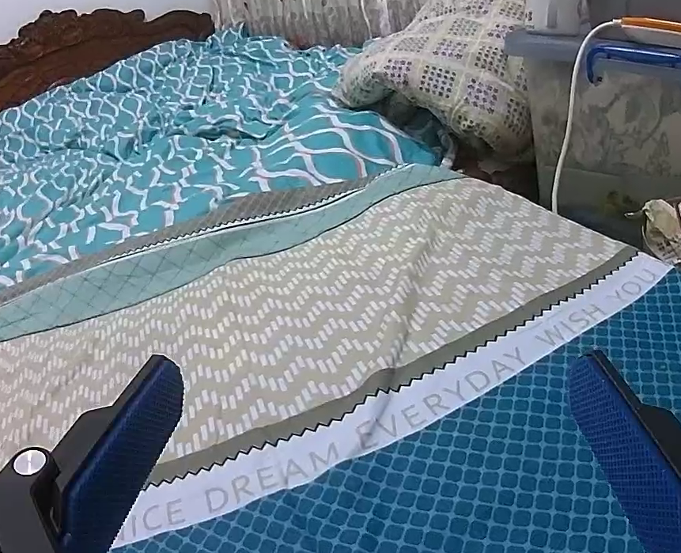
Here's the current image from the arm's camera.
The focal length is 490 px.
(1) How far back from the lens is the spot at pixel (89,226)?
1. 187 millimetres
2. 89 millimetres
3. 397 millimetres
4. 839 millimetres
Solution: 4. 839 millimetres
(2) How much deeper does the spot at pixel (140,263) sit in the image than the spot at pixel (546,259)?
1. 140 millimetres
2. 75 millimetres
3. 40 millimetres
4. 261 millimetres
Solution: 1. 140 millimetres
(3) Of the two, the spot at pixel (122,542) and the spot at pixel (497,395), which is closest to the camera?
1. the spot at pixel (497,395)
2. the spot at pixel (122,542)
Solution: 2. the spot at pixel (122,542)
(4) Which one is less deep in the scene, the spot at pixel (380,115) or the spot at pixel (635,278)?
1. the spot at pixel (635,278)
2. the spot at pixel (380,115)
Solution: 1. the spot at pixel (635,278)
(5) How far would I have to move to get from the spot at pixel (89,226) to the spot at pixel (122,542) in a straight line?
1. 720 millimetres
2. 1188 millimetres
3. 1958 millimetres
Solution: 1. 720 millimetres
